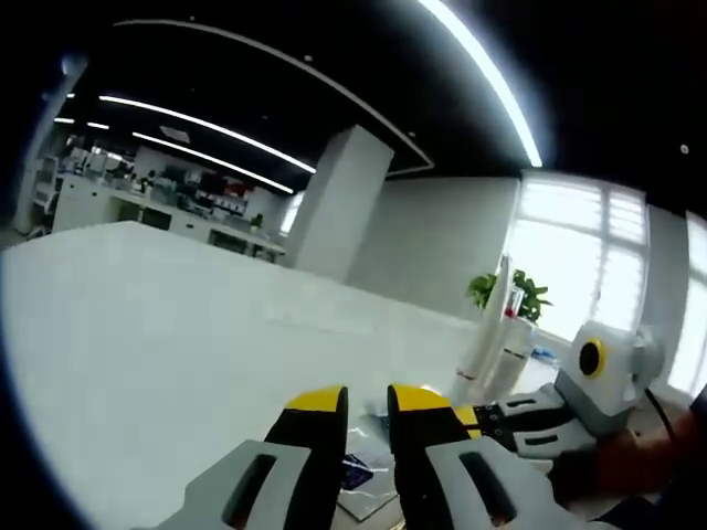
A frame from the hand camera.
Q1. How distant is point (x=373, y=139) from point (x=426, y=169)?
A. 1.6 ft
B. 3.2 ft
C. 0.8 ft
A1. B

Q2. Pick the nearer of the green potted plant seen at (x=530, y=297) and the square white pillar seen at (x=343, y=203).
A. the green potted plant
B. the square white pillar
A2. A

Q3. depth from camera for the broad white counter seen at (x=166, y=330)
A. 0.5 ft
B. 0.2 ft
C. 0.1 ft
D. 0.3 ft
A3. A

Q4. Of point (x=442, y=242) and point (x=277, y=169), which sits deeper in the scene?
A. point (x=277, y=169)
B. point (x=442, y=242)
A4. A

Q5. Is point (x=383, y=218) located more distant from the camera compared to point (x=370, y=146)?
A. No
B. Yes
A5. B

Q6. From the camera's viewpoint, is point (x=373, y=139) closer in than point (x=396, y=292)?
A. Yes
B. No
A6. A

